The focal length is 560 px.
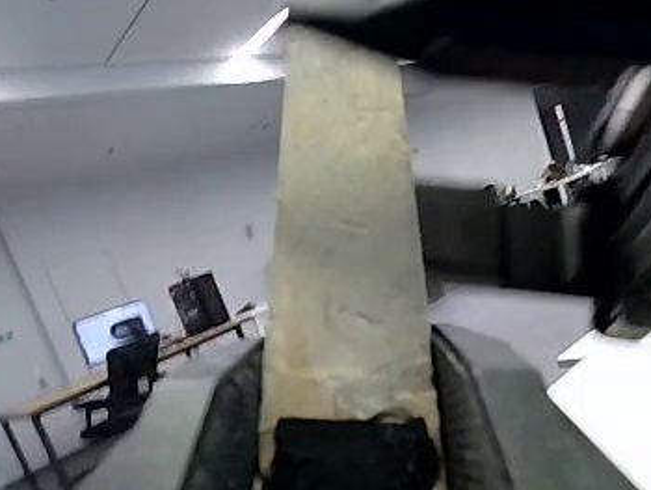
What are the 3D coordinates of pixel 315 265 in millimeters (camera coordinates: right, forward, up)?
(-2, 96, -4)

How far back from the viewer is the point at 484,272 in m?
0.157

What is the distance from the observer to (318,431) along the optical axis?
7.9cm

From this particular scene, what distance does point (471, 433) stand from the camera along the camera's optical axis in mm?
68

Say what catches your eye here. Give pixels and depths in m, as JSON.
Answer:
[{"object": "bar", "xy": [343, 224], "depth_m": 0.102}]

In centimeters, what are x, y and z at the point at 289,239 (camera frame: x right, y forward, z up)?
(-0.6, 10.0, 0.1)

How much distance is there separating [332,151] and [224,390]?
0.181 ft

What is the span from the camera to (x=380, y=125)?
0.370 feet

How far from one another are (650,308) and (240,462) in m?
0.094

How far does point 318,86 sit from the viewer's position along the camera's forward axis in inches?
4.71

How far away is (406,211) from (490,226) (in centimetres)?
6.7

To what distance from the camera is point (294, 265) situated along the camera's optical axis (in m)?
0.096

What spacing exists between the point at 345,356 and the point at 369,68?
0.211 feet

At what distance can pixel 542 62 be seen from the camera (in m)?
0.119

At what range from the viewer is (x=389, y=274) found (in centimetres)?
9.5
